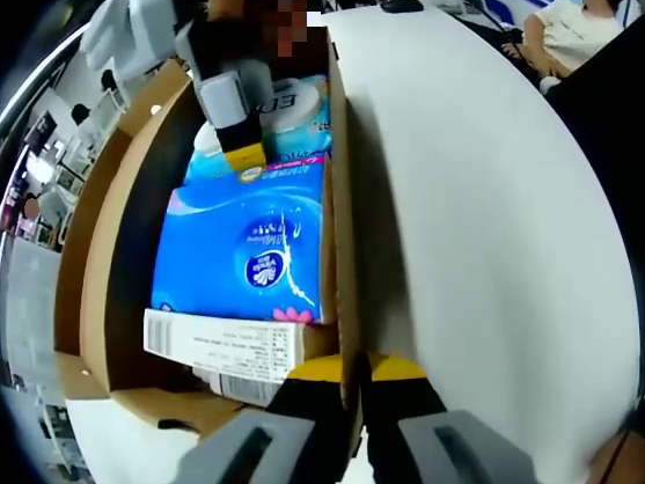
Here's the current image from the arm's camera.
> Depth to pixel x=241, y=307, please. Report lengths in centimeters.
11.4 centimetres
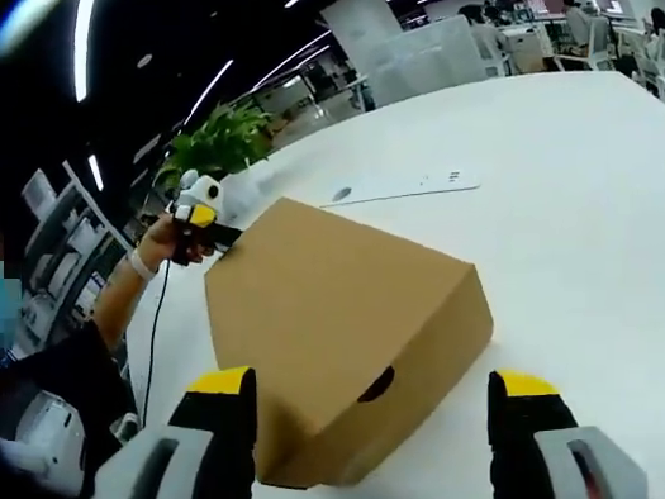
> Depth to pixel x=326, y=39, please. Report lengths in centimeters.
435.3 centimetres
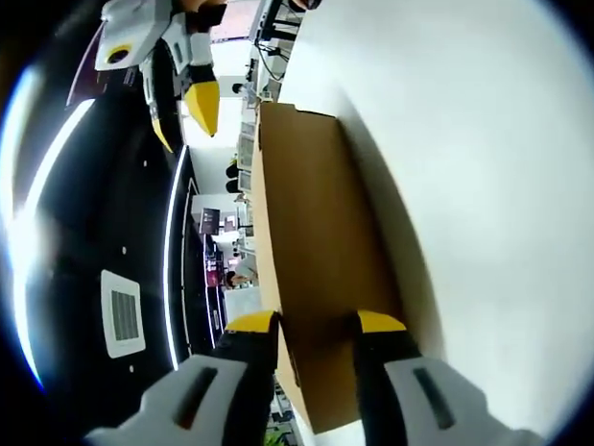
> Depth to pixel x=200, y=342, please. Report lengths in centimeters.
420.4 centimetres
